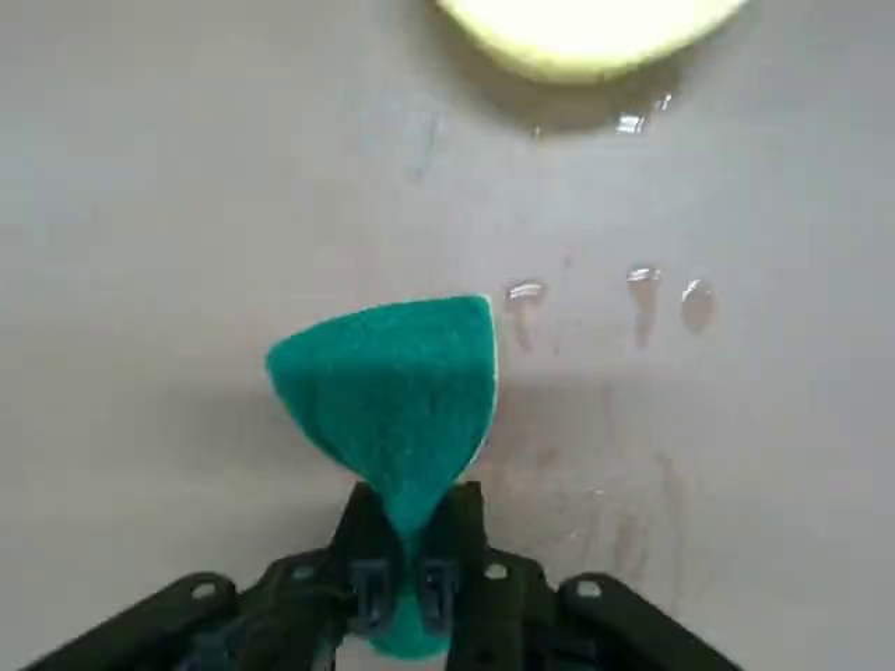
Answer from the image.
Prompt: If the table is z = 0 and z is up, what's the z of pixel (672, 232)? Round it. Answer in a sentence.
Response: It's 0 in up.

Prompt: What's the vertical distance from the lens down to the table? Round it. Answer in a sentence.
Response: The camera is at 8 in.

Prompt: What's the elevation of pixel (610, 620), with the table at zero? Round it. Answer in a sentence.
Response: It's 5 in up.

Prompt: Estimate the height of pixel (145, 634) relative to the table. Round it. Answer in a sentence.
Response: Its height is 5 in.

